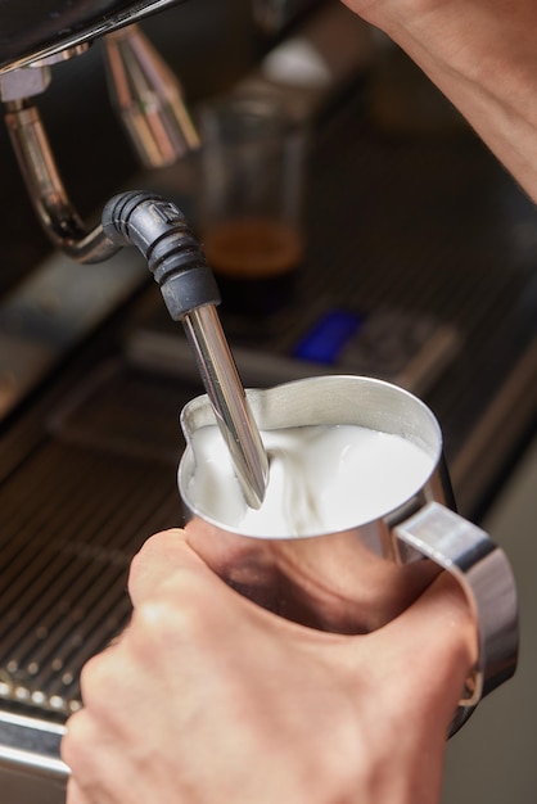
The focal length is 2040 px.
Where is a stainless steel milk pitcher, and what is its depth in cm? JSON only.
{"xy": [364, 549], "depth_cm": 56.2}
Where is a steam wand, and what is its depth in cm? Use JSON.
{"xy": [197, 320], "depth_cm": 58.1}
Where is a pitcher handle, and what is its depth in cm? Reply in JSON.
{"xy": [477, 587], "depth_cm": 55.0}
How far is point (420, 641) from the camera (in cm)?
57.3
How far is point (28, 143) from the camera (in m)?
0.750
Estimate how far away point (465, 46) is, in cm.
69.9
